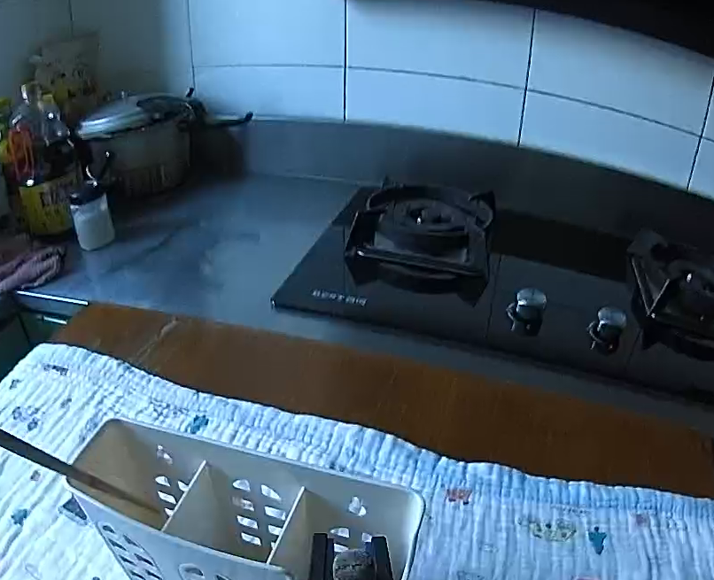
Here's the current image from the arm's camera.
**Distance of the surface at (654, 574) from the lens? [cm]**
approximately 35.2 centimetres

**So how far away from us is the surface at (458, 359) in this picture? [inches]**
approximately 24.0 inches

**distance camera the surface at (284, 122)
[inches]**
approximately 41.3 inches

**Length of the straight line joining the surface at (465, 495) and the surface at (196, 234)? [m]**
approximately 0.632 metres

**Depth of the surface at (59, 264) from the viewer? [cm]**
approximately 78.2 centimetres

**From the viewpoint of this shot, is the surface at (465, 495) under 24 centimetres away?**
no

